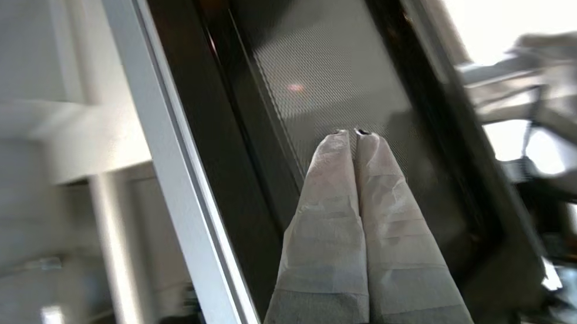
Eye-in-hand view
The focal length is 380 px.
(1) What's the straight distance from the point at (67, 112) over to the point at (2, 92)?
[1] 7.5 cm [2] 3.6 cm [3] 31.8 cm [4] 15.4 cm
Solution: 4
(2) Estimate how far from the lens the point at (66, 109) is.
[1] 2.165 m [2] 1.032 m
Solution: 2
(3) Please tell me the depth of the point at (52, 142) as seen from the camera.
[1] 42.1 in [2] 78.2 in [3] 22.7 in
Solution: 1
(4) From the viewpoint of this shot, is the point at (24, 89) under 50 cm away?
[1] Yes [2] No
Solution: 2
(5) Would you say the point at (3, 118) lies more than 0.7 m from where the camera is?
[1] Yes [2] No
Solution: 1
